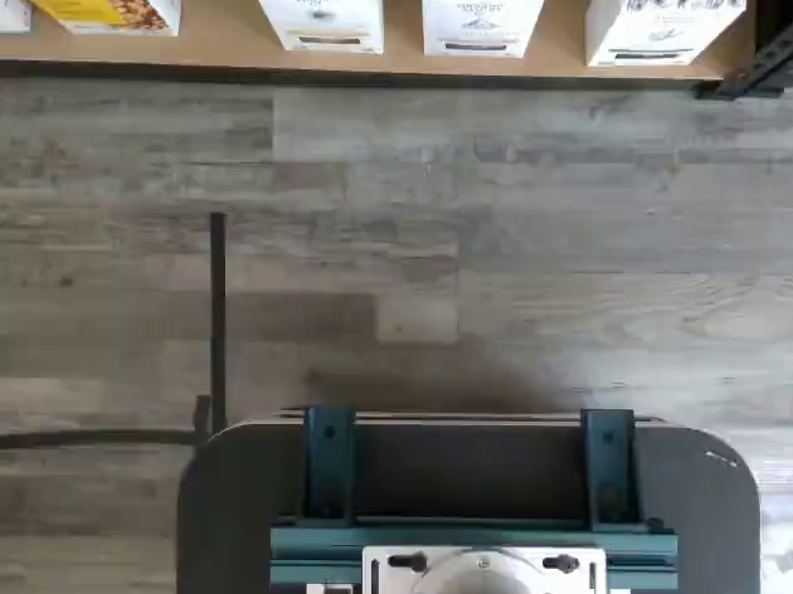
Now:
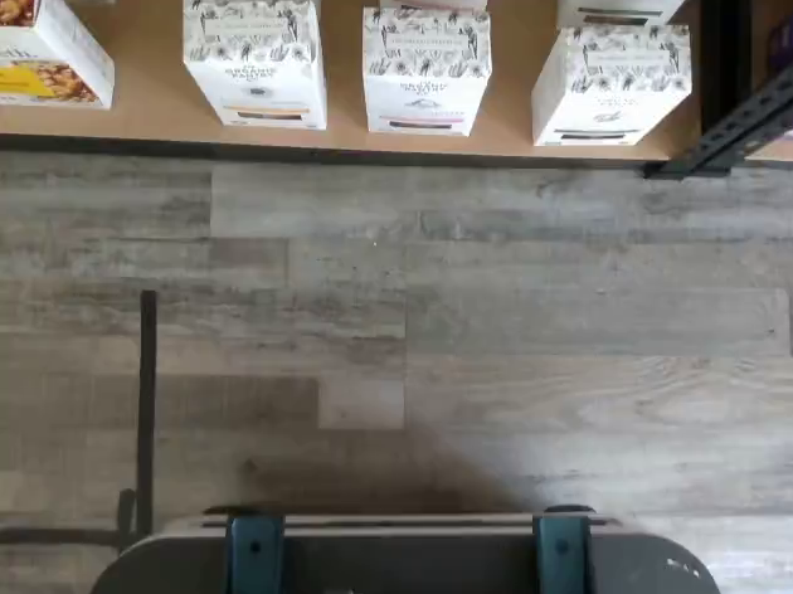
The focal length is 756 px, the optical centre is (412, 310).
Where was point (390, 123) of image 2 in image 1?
[446, 46]
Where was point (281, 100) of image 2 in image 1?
[341, 23]
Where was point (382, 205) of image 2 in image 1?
[436, 128]
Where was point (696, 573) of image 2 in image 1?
[734, 464]
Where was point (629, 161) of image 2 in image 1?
[683, 81]
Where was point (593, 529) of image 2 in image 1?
[638, 423]
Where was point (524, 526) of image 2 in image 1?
[572, 421]
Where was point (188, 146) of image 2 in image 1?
[251, 72]
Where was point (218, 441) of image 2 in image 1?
[284, 352]
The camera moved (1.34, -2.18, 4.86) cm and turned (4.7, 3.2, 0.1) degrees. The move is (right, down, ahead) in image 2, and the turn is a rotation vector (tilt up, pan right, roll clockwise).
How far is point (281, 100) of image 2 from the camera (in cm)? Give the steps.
In image 1: (341, 23)
Lens distortion: small
With the camera's turn undone = (341, 23) rotated by (-4.7, -3.2, -0.1) degrees = (300, 90)
Disparity in x = 300 − 281 = 19 px
Pixels from centre = 300 − 412 = -112 px
Depth = (focal length × move right − pixels from centre × move ahead) ÷ disparity = (756 × 1.34 − (-112) × 4.86) ÷ 19 = (1013.04 − (-544.32)) ÷ 19 = 1557.36 ÷ 19 = 82.0 cm
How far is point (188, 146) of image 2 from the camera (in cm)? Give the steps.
In image 1: (251, 72)
Lens distortion: small
With the camera's turn undone = (251, 72) rotated by (-4.7, -3.2, -0.1) degrees = (210, 136)
Disparity in x = 210 − 188 = 22 px
Pixels from centre = 210 − 412 = -202 px
Depth = (focal length × move right − pixels from centre × move ahead) ÷ disparity = (756 × 1.34 − (-202) × 4.86) ÷ 22 = (1013.04 − (-981.72)) ÷ 22 = 1994.76 ÷ 22 = 90.7 cm
